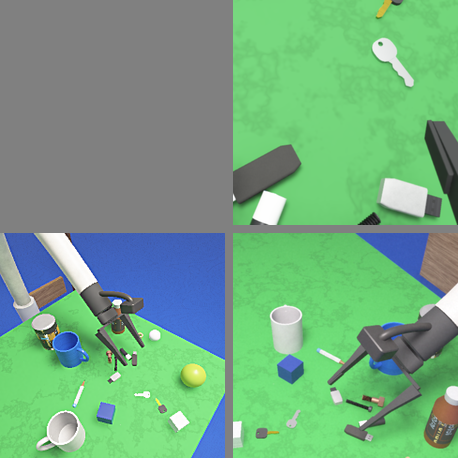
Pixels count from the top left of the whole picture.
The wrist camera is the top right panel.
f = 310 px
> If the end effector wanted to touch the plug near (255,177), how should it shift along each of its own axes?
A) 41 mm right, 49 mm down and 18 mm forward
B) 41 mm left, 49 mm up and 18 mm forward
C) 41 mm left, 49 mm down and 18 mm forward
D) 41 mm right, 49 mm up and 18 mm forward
C)
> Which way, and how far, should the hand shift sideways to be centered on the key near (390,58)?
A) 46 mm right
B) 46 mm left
A)
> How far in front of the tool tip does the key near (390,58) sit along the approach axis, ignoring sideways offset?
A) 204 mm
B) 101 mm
B)
